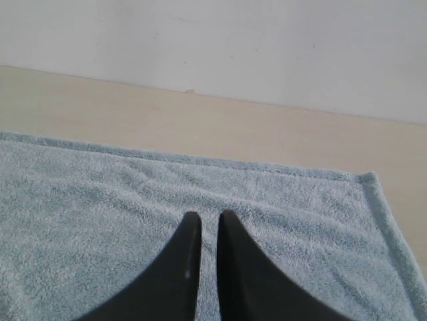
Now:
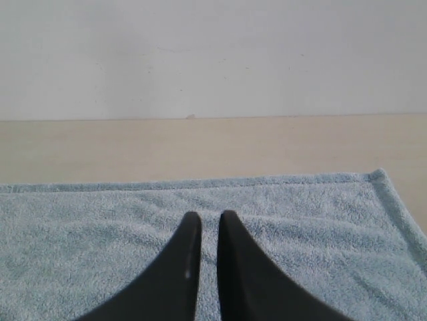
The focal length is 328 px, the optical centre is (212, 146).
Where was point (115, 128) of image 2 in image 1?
[111, 90]
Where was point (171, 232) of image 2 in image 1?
[158, 203]
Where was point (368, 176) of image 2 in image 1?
[359, 177]
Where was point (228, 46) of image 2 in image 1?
[240, 24]
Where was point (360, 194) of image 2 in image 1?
[349, 194]
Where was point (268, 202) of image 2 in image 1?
[258, 188]
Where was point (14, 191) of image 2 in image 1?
[0, 138]
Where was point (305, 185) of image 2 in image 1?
[297, 177]
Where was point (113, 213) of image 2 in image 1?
[101, 176]
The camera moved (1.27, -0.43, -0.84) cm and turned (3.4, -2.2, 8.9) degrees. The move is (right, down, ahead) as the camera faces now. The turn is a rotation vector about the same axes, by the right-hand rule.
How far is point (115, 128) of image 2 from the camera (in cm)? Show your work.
Same point in image 1: (111, 90)
Lens distortion: small
Without the rotation = (111, 90) rotated by (-3.4, 2.2, -8.9) degrees = (119, 125)
Disparity in x = 119 - 115 = 4 px, too small to triangulate
Depth ~ 72.0 cm
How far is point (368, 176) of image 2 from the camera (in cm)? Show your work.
Same point in image 1: (359, 177)
Lens distortion: small
Without the rotation = (359, 177) rotated by (-3.4, 2.2, -8.9) degrees = (380, 173)
Disparity in x = 380 - 368 = 12 px
Pixels from centre = 380 - 212 = 168 px
Depth = (focal length * move right - pixels from centre * move ahead) / disparity = (328 * 1.27 - 168 * (-0.84)) / 12 = (416.56 - (-141.12)) / 12 = 557.68 / 12 = 46.5 cm
